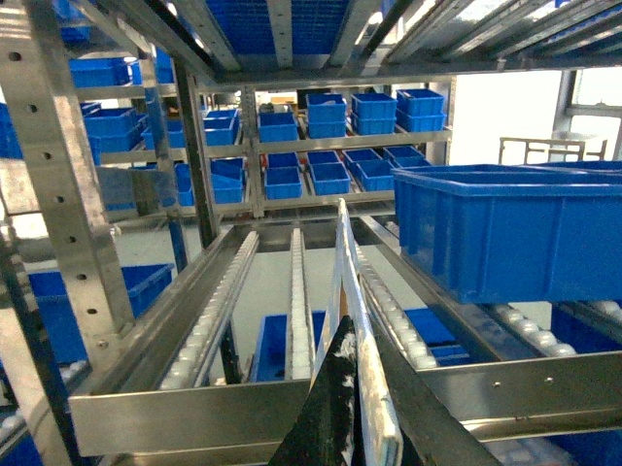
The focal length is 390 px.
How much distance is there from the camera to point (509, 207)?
533mm

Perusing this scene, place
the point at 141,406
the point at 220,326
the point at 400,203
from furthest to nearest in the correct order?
the point at 400,203, the point at 220,326, the point at 141,406

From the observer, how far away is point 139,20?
2.038 ft

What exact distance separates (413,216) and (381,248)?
24.7 cm

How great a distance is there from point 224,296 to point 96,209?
12.88 inches

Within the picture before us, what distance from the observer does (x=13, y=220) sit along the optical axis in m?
0.47

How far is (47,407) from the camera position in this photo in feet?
1.71

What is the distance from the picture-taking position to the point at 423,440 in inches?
2.43

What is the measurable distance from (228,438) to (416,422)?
1.369 ft

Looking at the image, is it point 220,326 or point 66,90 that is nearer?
point 66,90

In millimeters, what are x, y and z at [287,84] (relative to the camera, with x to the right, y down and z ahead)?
(-98, -460, 1140)

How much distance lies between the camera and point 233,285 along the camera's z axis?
2.710 ft

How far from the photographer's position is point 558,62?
3.738 feet

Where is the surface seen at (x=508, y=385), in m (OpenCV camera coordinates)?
(0.208, 0.160, 0.431)

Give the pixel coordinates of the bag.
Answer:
[351, 267]

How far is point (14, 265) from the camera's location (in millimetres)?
458

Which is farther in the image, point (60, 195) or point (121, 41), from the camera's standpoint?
point (121, 41)

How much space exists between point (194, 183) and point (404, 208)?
56.7 cm
